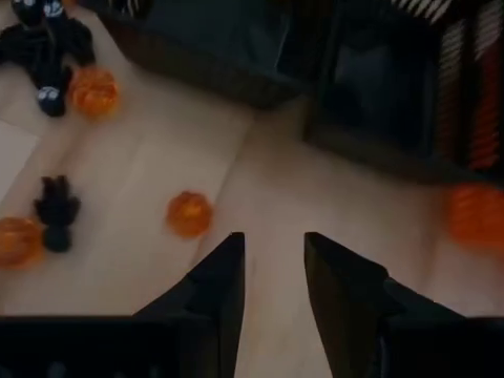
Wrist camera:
The orange pumpkin trinket near [189, 209] or the black basket near [413, 111], which one's closer?
the orange pumpkin trinket
